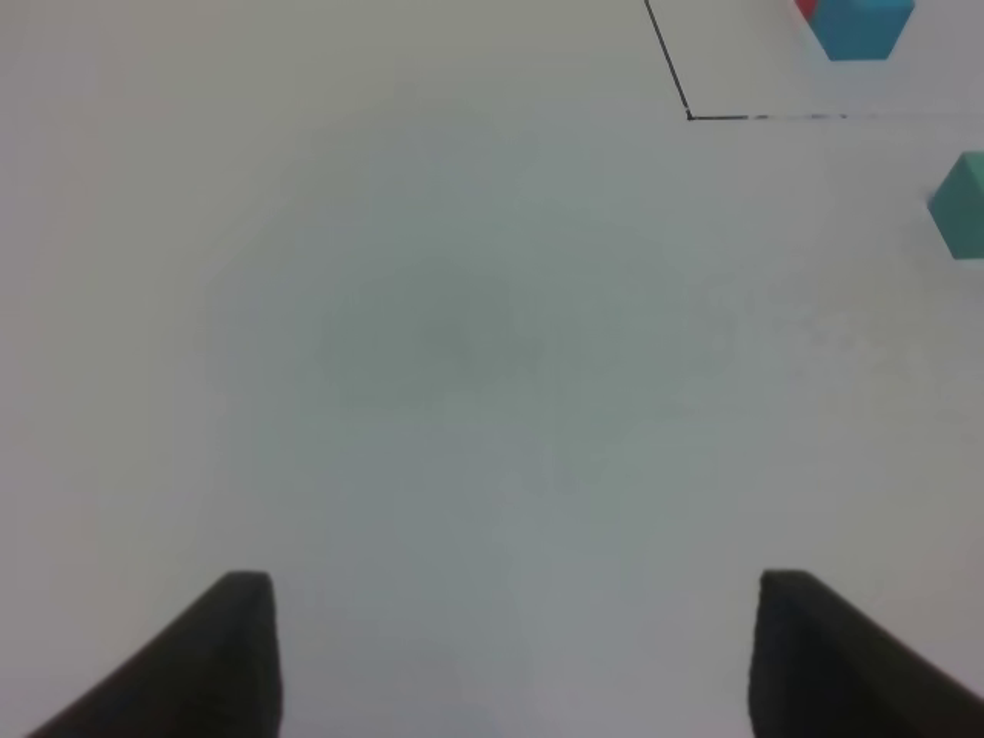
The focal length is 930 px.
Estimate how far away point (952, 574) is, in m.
0.389
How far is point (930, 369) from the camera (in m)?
0.451
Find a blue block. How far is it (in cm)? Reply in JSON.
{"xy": [855, 29], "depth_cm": 57.1}
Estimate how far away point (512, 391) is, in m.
0.420
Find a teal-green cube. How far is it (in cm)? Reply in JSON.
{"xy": [958, 200], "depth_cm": 48.9}
